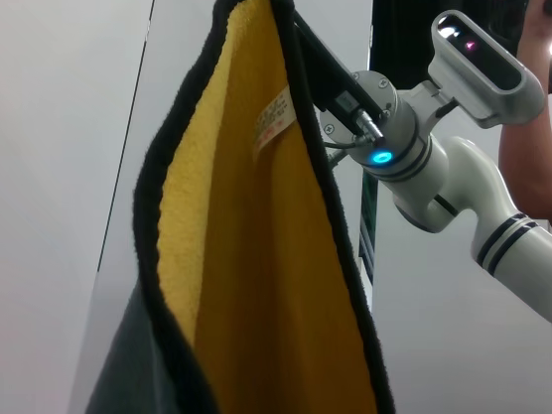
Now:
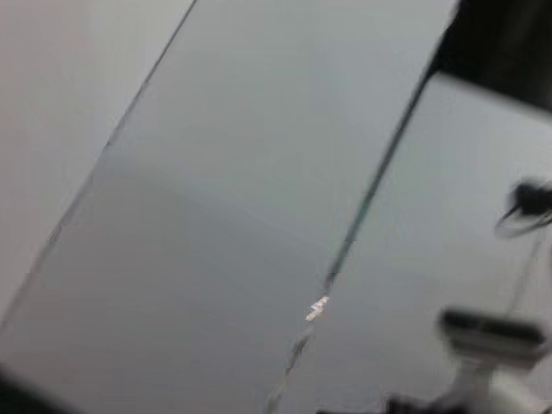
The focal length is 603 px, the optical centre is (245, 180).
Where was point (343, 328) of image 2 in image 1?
[412, 354]
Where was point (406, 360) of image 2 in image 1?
[488, 362]
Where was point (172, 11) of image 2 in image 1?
[125, 116]
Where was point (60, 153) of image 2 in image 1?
[65, 291]
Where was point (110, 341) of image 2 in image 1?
out of view
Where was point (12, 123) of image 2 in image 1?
[5, 281]
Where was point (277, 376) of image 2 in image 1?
out of view
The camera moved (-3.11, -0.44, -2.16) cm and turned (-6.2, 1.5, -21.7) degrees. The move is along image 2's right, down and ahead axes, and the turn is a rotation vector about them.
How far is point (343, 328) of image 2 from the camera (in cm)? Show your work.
Same point in image 1: (412, 354)
Lens distortion: small
With the camera's turn undone = (412, 354) rotated by (6.2, -1.5, 21.7) degrees = (329, 330)
Parallax in x = 329 - 343 = -14 px
Pixels from centre = 329 - 245 = 84 px
Depth = (focal length * move right - pixels from centre * move ahead) / parallax = (603 * (-3.11) - 84 * (-2.16)) / (-14) = (-1875.33 - (-181.44)) / (-14) = -1693.89 / (-14) = 121.0 cm
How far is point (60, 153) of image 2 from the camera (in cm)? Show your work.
Same point in image 1: (65, 291)
Lens distortion: small
With the camera's turn undone = (65, 291) rotated by (6.2, -1.5, 21.7) degrees = (33, 150)
Parallax in x = 33 - 60 = -27 px
Pixels from centre = 33 - 245 = -212 px
Depth = (focal length * move right - pixels from centre * move ahead) / parallax = (603 * (-3.11) - (-212) * (-2.16)) / (-27) = (-1875.33 - 457.92) / (-27) = -2333.25 / (-27) = 86.4 cm
